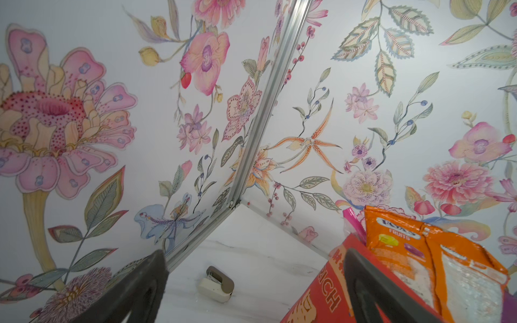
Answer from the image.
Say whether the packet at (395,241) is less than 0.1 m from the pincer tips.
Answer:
No
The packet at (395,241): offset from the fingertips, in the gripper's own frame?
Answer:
0.135 m right, 0.059 m down, 0.059 m forward
